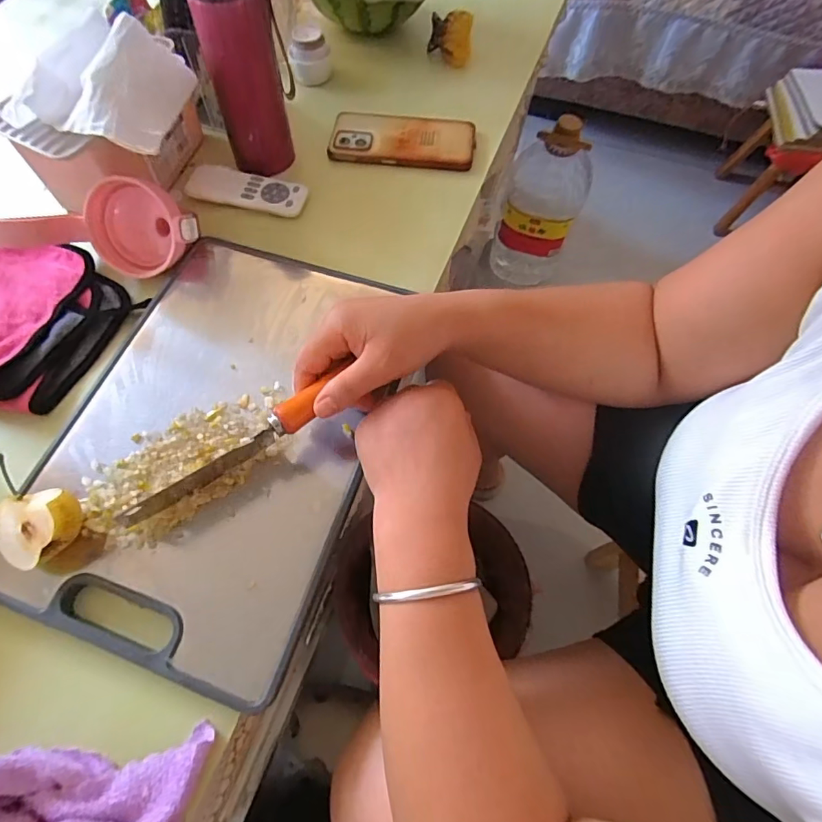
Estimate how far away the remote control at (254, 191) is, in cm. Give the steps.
Edge pixels: (188, 178), (305, 203)
Real span parallel to the image plane ≈ 12.7 cm
Span in the image = √((305 − 188)² + (203 − 178)²) = 120 px
Focal length ≈ 470 px
Distance from the camera = focal length × real span ÷ span in the image = 470 × 12.7 ÷ 120 = 49.7 cm
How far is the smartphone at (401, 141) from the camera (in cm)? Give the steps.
Edge pixels: (331, 136), (475, 147)
Real span parallel to the image plane ≈ 16.5 cm
Span in the image = √((475 − 331)² + (147 − 136)²) = 144 px
Distance from the camera = focal length × real span ÷ span in the image = 470 × 16.5 ÷ 144 = 53.9 cm
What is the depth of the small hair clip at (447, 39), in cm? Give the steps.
Edge pixels: (456, 9), (456, 68)
Real span parallel to the image plane ≈ 7.6 cm
Span in the image = 68 − 9 = 59 px
Distance from the camera = focal length × real span ÷ span in the image = 470 × 7.6 ÷ 59 = 60.5 cm
